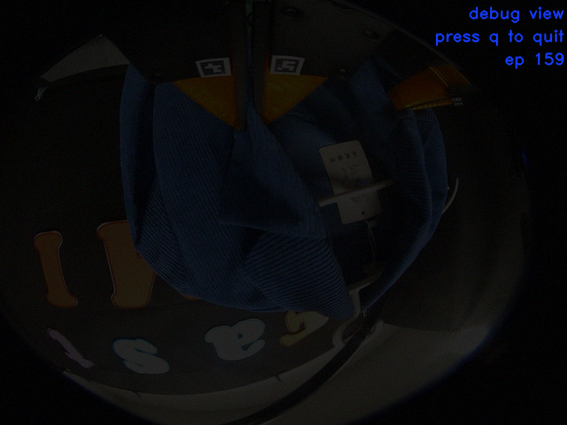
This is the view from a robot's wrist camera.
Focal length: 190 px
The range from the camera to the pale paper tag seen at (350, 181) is 19 centimetres.
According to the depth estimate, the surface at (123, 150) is 14 centimetres from the camera.
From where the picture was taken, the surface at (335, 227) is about 19 centimetres away.
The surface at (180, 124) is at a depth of 14 centimetres.
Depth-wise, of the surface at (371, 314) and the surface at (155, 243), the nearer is the surface at (155, 243).
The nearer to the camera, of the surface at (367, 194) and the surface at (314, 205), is the surface at (314, 205).
